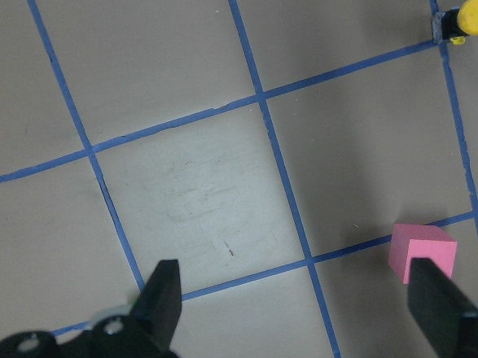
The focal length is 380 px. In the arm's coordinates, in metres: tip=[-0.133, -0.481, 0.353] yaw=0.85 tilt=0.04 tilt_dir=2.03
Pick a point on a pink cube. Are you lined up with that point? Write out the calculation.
Pink cube: at (413, 240)
Spot straight below the gripper: (278, 156)
Error right in the image ≈ 0.162 m
Error up in the image ≈ -0.099 m
Image right, in the arm's axes = (cos(yaw), sin(yaw)) = (cos(0.85), sin(0.85)) = (0.660, 0.751)
Image up, in the arm's axes = (-sin(yaw), cos(yaw)) = (-0.751, 0.660)
Move = error right × image right + error up × image up = 0.162 × (0.660, 0.751) + (-0.099) × (-0.751, 0.660) = (0.181, 0.056) m
New position = tip + move = (-0.133, -0.481) + (0.181, 0.056) = (0.048, -0.425) m
Distance to move = √(0.181² + 0.056²) = 0.189 m
Lined up (within 0.02 m)? 0.189 ≥ 0.02, so no
